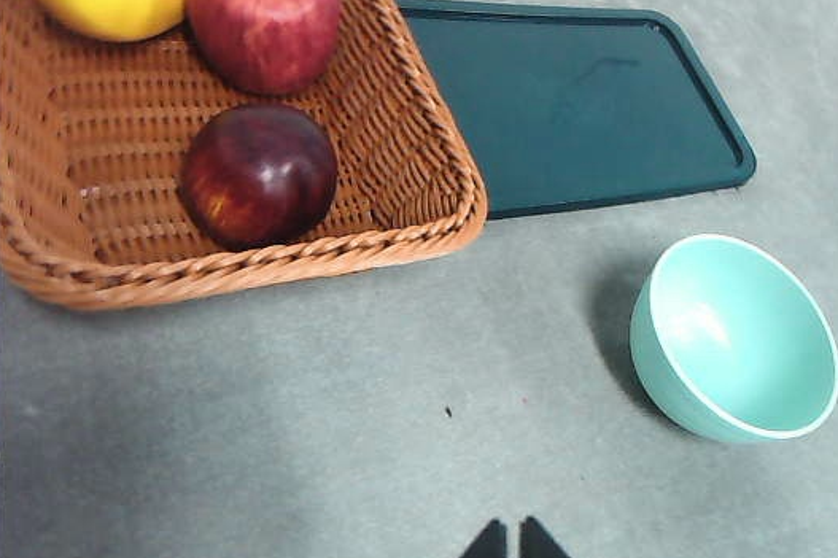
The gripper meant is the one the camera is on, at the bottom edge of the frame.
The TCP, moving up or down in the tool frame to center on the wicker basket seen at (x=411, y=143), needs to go 4.9 centimetres up.
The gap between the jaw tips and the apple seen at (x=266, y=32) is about 29.3 centimetres.
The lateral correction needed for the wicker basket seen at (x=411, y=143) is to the left.
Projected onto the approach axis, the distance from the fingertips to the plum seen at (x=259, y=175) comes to 19.6 centimetres.
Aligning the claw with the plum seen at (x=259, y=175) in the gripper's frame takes 10.4 centimetres to the left and 4.1 centimetres up.
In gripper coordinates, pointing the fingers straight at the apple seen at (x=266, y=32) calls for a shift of 11.2 centimetres to the left and 9.8 centimetres up.
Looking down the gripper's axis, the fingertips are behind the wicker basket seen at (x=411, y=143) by 26.8 centimetres.
